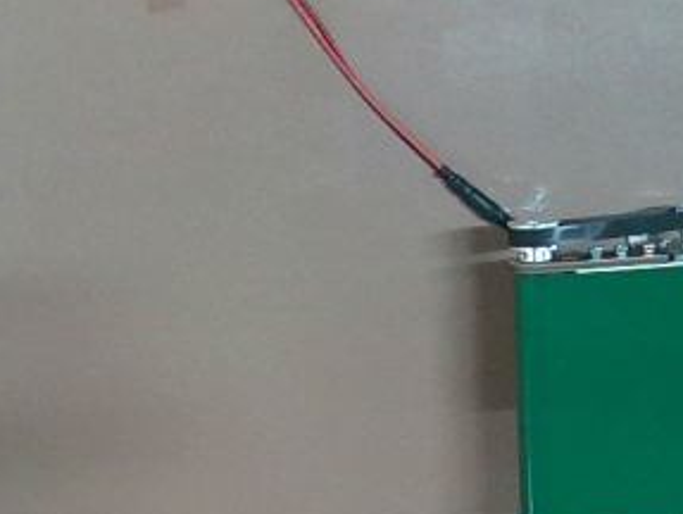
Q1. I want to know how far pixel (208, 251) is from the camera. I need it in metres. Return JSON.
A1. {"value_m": 0.570}

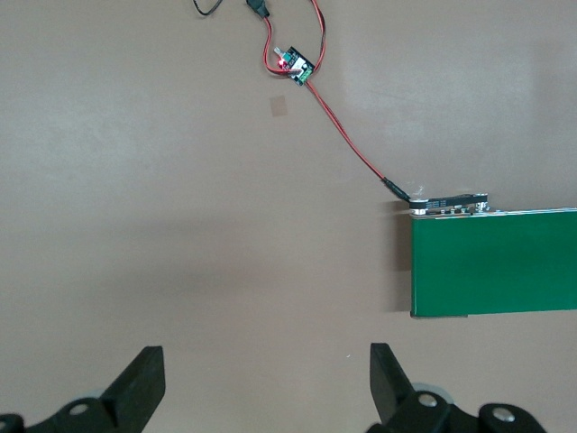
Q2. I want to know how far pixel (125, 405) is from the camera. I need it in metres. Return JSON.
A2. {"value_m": 0.116}

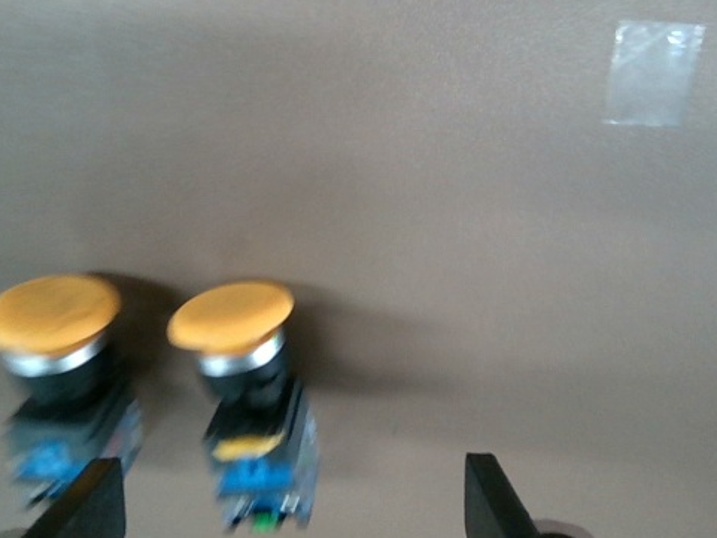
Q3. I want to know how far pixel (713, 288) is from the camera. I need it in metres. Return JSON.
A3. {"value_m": 0.196}

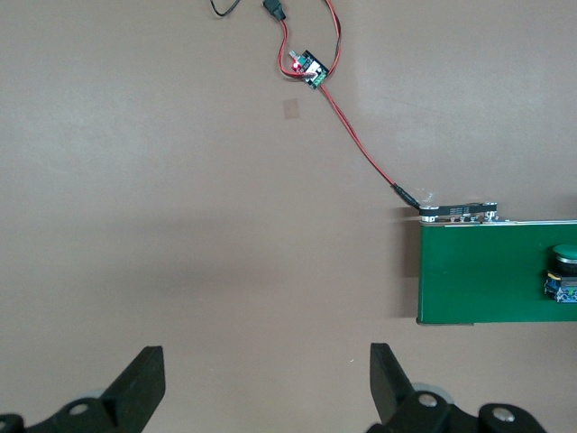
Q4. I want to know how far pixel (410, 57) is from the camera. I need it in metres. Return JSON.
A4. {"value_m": 0.523}

